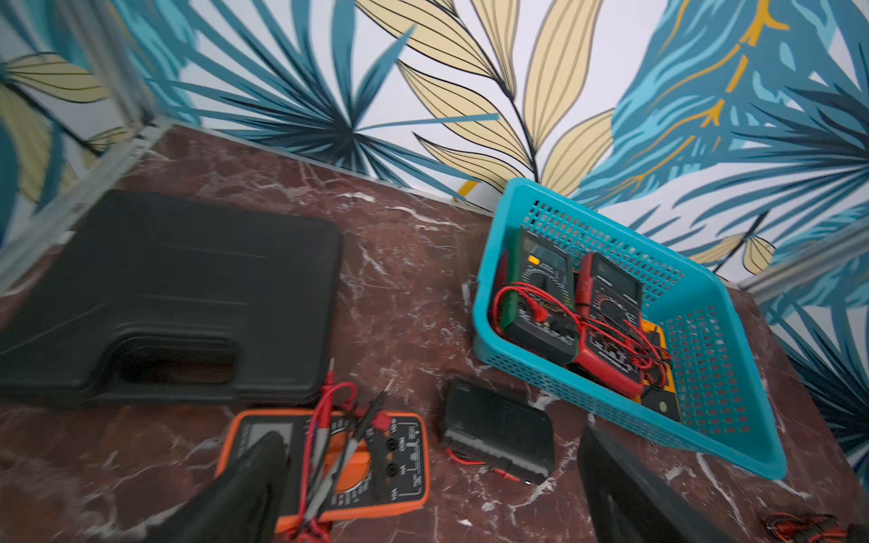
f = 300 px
Treating the image as a 2D array with row 0 at the bottom, is the green multimeter seen at column 538, row 263 in a lower-numbered row than the orange multimeter seen at column 384, row 481? no
Would pushing the green multimeter seen at column 538, row 263 toward the gripper mean moving it rightward in the camera's view? no
Suppose we store range-from-camera for the red-and-black multimeter seen at column 608, row 287 and the orange multimeter seen at column 384, row 481. Which gets the maximum of the two ranges, the orange multimeter seen at column 384, row 481 or the red-and-black multimeter seen at column 608, row 287? the red-and-black multimeter
Treated as a south-up map, would the orange multimeter seen at column 384, row 481 lie to the north of the green multimeter seen at column 538, row 263? yes
